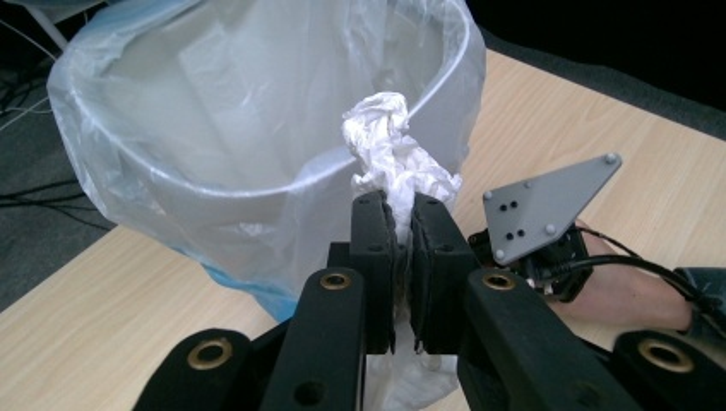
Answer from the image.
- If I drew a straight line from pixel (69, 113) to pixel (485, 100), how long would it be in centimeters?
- ~46.0 cm
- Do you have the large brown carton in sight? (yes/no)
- no
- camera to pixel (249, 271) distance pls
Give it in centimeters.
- ~18.7 cm
